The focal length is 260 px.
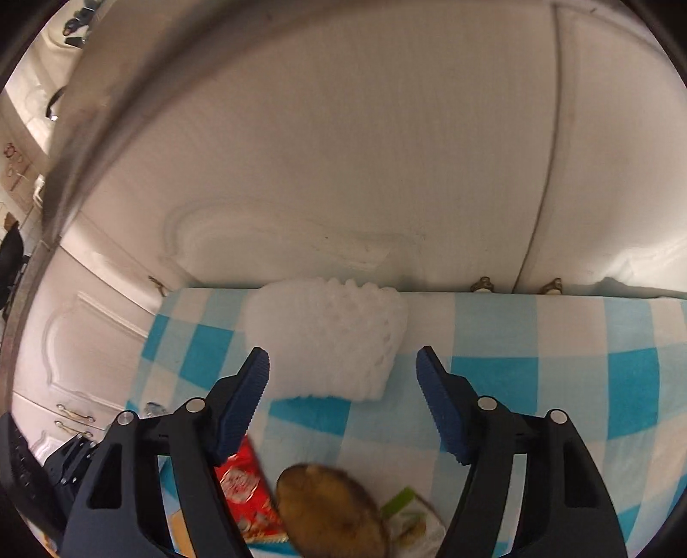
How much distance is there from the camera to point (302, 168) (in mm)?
114

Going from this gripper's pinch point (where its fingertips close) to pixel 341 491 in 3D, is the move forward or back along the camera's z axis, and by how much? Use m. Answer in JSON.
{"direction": "back", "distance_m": 0.033}

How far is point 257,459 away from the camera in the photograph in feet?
0.440

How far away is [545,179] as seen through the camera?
83 millimetres

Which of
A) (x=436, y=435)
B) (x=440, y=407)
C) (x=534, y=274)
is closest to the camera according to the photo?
(x=440, y=407)

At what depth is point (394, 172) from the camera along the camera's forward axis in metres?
0.106

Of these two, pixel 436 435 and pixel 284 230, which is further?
pixel 284 230

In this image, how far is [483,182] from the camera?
0.317 feet

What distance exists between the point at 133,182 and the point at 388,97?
0.181 metres

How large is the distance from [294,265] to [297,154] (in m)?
0.100

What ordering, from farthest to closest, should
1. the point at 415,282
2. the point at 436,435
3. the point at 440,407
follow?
the point at 415,282 → the point at 436,435 → the point at 440,407

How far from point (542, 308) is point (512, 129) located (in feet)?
0.341

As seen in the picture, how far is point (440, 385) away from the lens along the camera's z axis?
82 mm

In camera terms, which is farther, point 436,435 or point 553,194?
point 436,435

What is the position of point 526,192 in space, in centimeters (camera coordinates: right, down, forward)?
(8.0, -4.1, 9.2)

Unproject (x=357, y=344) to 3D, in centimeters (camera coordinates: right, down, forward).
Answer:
(0.6, 2.9, 12.8)

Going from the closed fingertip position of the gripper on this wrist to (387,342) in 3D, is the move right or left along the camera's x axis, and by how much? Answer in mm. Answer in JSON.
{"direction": "right", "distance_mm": 20}

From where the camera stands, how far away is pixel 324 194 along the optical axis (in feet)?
0.417

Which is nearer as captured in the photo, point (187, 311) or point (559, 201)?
point (559, 201)

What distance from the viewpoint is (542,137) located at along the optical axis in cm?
6.7

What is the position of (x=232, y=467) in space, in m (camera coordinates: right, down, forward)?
(-0.070, 0.113, 0.124)

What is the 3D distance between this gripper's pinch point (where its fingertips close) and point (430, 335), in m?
0.050

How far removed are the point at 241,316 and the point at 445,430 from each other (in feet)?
0.570

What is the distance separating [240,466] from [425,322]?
0.145 metres

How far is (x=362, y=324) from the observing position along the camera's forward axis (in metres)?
0.131

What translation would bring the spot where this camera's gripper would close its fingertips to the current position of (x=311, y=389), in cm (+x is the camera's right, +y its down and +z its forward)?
(-2.1, 2.4, 1.3)

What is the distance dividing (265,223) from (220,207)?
32 mm
